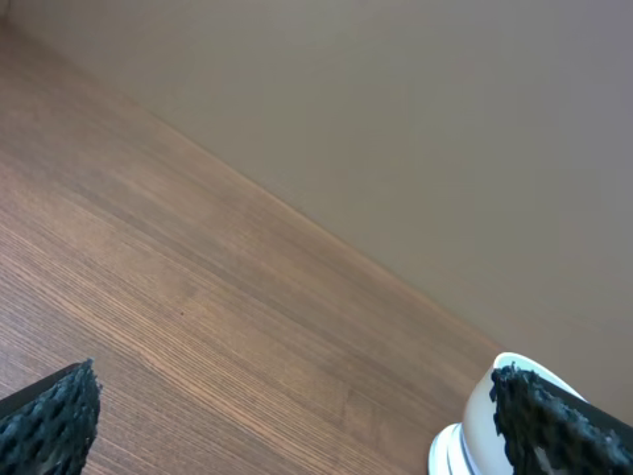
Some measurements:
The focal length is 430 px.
Q: Determine whether the surface at (511,158) is positioned at a distance of less than 720 mm from the camera. (Y/N)
A: Y
Q: Distance of the surface at (351,152) relative to the surface at (600,421) (mm)?
A: 535
Q: What's the range from the camera to the surface at (553,190) (mm)?
A: 568
Q: Not the pixel distance, the real one: how far is the surface at (408,244) from the surface at (511,158) (mm)?
A: 177
Q: Need to know the nearer one: the surface at (409,209) or the surface at (315,343).
A: surface at (315,343)
Q: hey which is further back, the surface at (600,421) or the surface at (351,152)
A: surface at (351,152)
Q: Let me check the distance from the surface at (315,343) to the surface at (409,209). (in mm)
A: 276
Q: I need to know if the surface at (408,244) is closer than 830 mm to the camera. (Y/N)
A: Y
